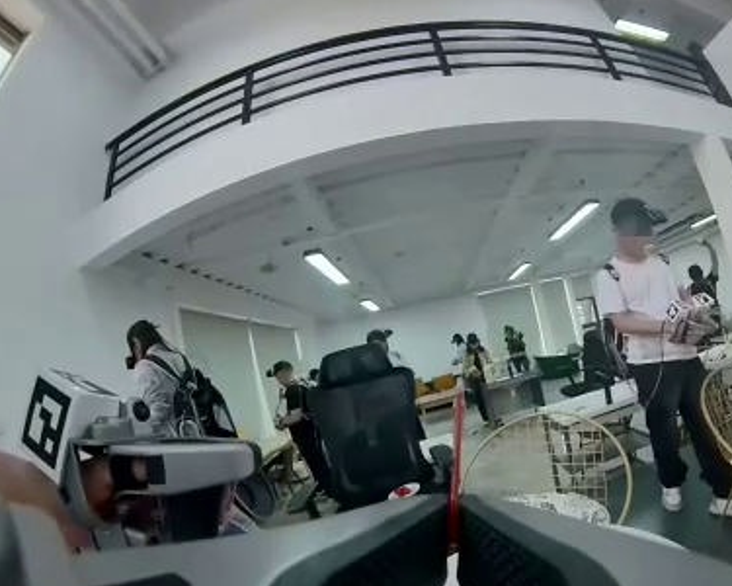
Q1. Pixel (647, 233) to pixel (244, 174), how far?
(A) 2.3 m
(B) 1.6 m
(C) 3.4 m
(D) 4.9 m
A1. A

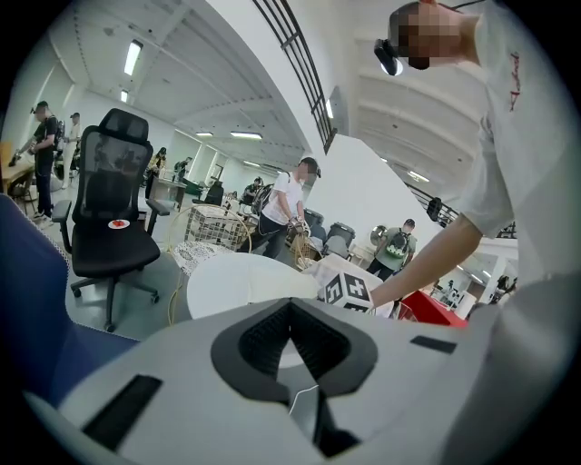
Q2. Pixel (322, 181) to pixel (325, 282), how far?
(A) 3.5 m
(B) 5.7 m
A2. A

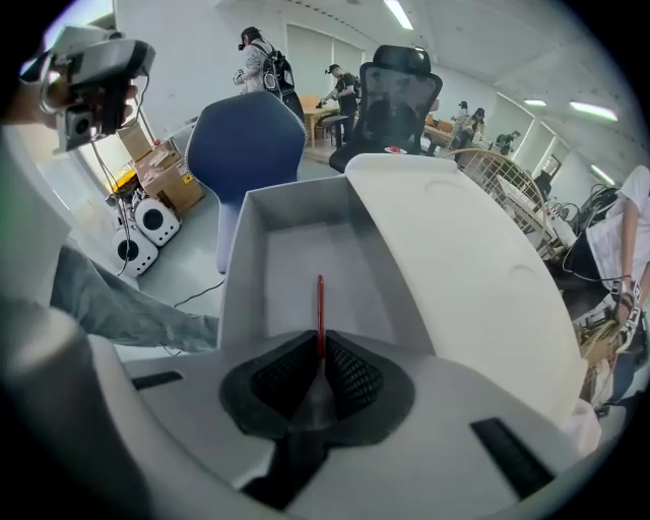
Q3. Pixel (199, 286) to pixel (300, 141), how far?
(A) 2.1 m
(B) 1.5 m
(C) 3.1 m
(D) 1.0 m
A3. D

